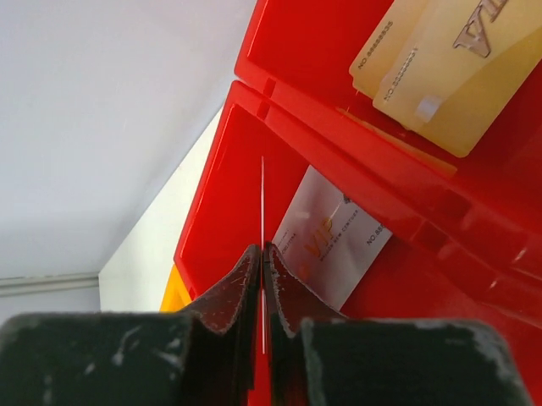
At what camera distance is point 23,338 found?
0.107ft

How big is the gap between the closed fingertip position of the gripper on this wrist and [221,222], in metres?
0.055

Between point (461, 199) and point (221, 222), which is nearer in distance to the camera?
point (461, 199)

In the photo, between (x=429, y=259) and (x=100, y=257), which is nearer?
(x=429, y=259)

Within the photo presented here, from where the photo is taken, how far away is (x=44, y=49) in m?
0.243

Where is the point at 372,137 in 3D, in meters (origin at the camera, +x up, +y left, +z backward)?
(0.020, -0.029, -0.096)

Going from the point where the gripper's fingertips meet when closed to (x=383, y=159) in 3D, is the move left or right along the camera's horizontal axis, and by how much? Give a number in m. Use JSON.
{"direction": "right", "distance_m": 0.035}

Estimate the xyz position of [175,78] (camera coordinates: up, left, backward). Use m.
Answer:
(0.115, 0.086, -0.297)

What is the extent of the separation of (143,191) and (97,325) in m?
0.473

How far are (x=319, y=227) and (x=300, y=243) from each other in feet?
0.060

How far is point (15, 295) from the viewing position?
70.3cm

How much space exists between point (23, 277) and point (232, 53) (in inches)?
27.47

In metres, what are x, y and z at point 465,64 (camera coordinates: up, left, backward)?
(0.055, -0.076, -0.128)

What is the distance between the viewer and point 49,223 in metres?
0.500

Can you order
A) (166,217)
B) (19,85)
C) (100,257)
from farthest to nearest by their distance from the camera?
1. (100,257)
2. (166,217)
3. (19,85)

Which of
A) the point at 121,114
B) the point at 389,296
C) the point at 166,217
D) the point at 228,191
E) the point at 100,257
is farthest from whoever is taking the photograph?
the point at 100,257

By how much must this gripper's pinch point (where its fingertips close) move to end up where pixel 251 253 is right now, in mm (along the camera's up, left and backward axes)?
(2, 4, 20)

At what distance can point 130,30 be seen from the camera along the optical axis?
9.65 inches

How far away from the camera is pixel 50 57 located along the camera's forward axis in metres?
0.249

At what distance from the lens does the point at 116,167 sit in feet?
1.326

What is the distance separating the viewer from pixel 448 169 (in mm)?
88

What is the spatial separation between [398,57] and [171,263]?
35.3cm

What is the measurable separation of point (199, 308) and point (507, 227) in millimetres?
71

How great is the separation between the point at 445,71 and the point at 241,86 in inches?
3.41

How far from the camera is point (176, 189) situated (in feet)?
1.363

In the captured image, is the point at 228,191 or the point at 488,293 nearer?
the point at 488,293

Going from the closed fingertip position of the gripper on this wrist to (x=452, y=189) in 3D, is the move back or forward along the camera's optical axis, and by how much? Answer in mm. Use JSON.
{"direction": "back", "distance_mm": 71}
